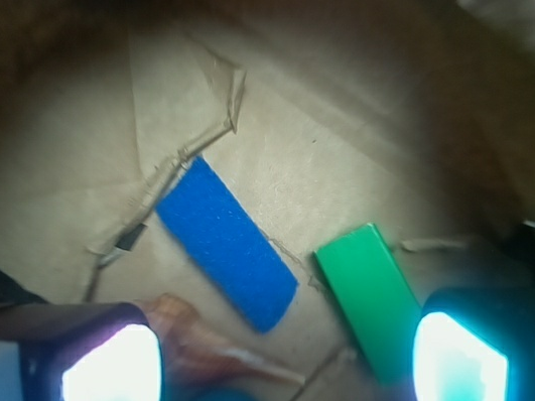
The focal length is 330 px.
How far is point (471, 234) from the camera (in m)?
0.17
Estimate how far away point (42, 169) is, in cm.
14.9
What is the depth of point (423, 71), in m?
0.14
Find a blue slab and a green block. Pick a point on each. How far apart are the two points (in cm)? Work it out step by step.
Blue slab: pixel (228, 243), depth ≈ 13.6 cm
Green block: pixel (370, 293), depth ≈ 14.1 cm
Difference across the image ≈ 6.4 cm
Depth difference = 14.1 − 13.6 = 0.5 cm
Total distance = √(difference across the image² + depth difference²) = √(6.4² + 0.5²) = 6.4 cm
